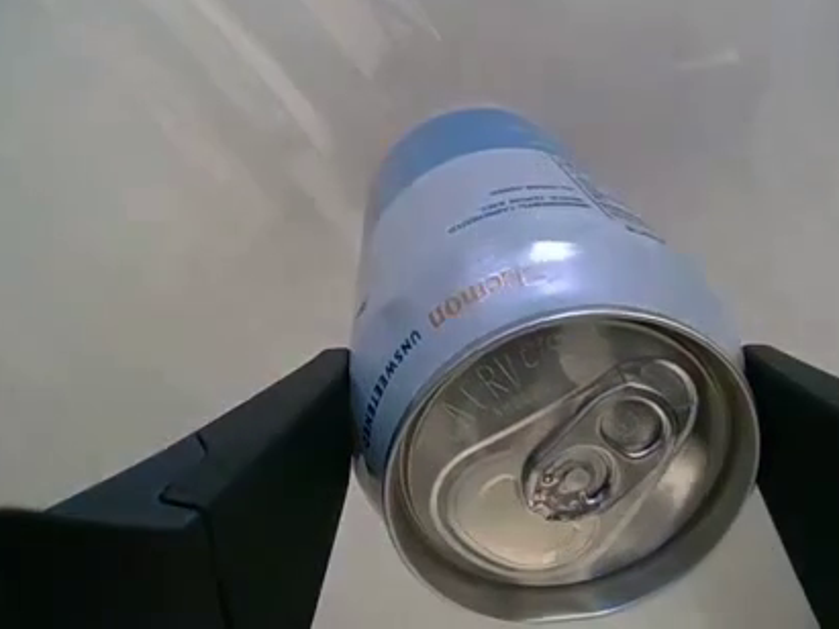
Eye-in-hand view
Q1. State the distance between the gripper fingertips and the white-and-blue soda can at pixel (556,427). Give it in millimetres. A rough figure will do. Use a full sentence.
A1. The gap from the gripper tips to the white-and-blue soda can is around 18 mm.

